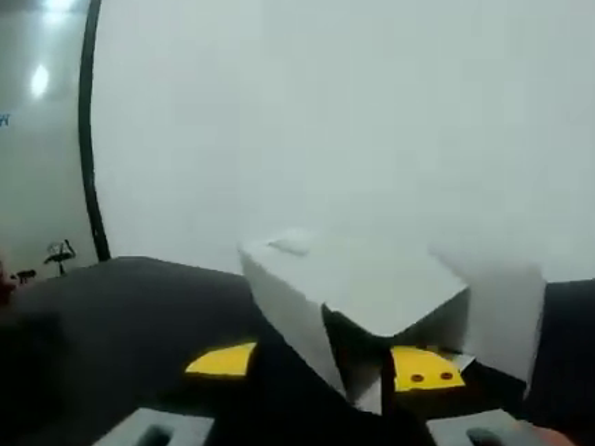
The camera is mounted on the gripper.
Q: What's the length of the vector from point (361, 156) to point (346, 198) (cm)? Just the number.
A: 4.7
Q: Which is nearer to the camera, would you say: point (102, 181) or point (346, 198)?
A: point (346, 198)
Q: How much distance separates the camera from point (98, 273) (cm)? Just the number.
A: 55.4
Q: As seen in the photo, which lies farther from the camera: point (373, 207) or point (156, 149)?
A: point (156, 149)
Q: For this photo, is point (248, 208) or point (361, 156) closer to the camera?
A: point (361, 156)
